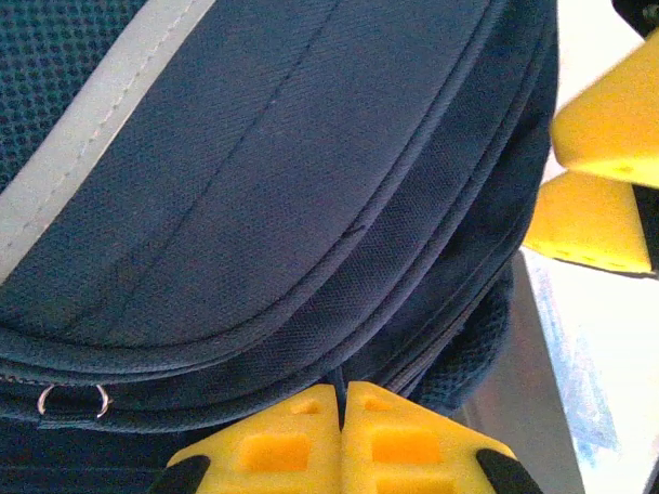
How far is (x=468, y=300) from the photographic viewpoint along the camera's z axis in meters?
0.140

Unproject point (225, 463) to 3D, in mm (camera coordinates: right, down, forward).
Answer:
(-15, 32, 62)

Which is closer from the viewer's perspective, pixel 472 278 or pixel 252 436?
pixel 252 436

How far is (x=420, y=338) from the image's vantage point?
0.133 meters

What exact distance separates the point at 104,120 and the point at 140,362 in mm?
46

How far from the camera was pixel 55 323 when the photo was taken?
3.06 inches

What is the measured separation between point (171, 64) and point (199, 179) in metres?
0.021

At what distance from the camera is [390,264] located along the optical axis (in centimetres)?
11.4

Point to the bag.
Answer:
(292,153)

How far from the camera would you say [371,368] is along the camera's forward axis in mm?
129

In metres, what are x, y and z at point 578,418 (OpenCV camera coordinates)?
(0.180, 0.124, 0.301)

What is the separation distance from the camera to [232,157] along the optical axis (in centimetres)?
8.5

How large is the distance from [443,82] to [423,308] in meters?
0.067

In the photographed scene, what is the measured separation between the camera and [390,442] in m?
0.072

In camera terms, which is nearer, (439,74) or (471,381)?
(439,74)

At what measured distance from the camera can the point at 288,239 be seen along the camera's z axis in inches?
3.74

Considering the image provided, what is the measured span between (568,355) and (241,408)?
0.916 ft

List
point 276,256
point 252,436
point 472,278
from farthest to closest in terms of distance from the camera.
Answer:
point 472,278 → point 276,256 → point 252,436
